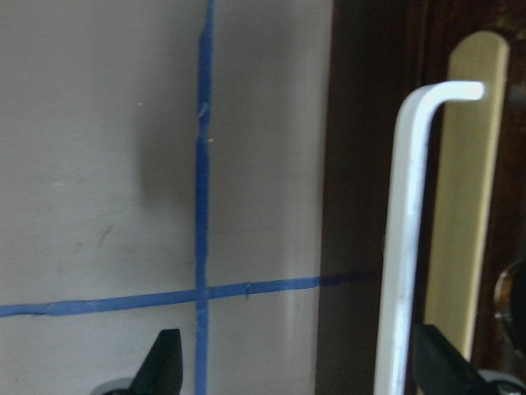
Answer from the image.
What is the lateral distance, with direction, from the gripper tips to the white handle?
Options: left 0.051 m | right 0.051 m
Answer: right 0.051 m
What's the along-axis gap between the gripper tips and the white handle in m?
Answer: 0.006 m
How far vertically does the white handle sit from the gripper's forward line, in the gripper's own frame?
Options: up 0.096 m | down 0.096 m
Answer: up 0.096 m
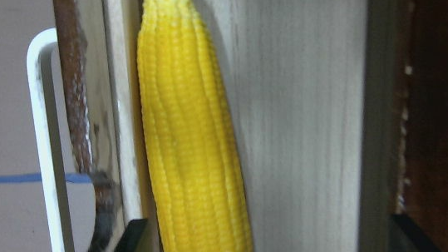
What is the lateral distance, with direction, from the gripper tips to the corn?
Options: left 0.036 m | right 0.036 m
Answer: left 0.036 m
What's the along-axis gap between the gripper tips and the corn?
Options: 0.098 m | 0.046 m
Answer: 0.046 m
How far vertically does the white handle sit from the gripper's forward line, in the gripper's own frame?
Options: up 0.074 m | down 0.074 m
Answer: up 0.074 m
